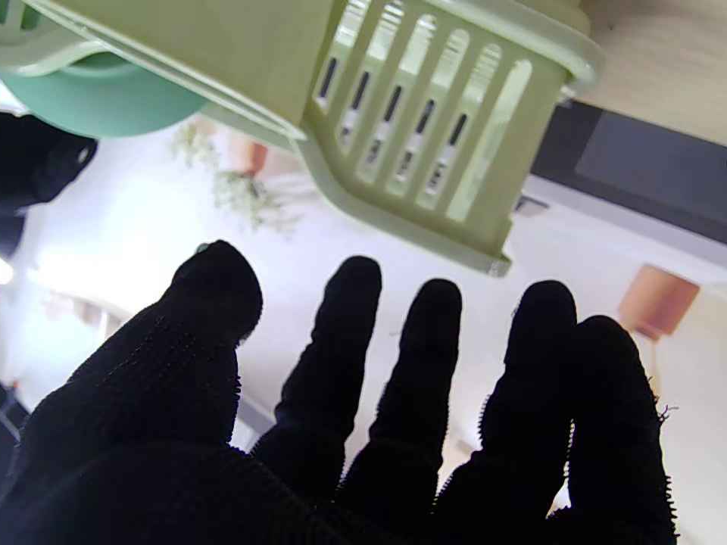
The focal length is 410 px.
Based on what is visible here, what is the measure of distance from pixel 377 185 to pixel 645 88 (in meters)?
0.301

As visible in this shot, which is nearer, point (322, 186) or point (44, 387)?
point (322, 186)

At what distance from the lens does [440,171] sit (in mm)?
251

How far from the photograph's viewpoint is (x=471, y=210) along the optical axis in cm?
25.4

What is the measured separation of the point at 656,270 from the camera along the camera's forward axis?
53.5 cm

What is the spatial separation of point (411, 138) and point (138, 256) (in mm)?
901

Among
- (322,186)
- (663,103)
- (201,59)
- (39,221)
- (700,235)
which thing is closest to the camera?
(201,59)

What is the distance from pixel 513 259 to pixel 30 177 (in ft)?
1.926

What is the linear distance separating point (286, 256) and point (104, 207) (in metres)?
0.480

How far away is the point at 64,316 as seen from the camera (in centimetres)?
108.2

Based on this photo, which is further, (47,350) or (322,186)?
(47,350)

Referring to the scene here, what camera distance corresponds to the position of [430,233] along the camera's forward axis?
250 millimetres

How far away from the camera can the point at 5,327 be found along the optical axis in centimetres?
117.1

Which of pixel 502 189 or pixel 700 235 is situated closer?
pixel 502 189

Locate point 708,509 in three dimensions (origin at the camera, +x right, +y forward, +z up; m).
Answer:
(0.434, 0.495, -0.297)

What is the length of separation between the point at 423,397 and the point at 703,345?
0.556m

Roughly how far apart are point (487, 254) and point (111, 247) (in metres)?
0.992

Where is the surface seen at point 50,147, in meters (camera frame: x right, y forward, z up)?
(-0.237, 0.320, 0.094)

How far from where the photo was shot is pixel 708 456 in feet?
1.624

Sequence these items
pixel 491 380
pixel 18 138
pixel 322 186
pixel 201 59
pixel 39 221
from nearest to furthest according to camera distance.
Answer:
pixel 201 59
pixel 322 186
pixel 18 138
pixel 491 380
pixel 39 221

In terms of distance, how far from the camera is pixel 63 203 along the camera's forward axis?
1.017 m

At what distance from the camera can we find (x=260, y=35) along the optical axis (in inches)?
7.53

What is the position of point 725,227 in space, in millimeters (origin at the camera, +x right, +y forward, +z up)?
(439, 485, 54)
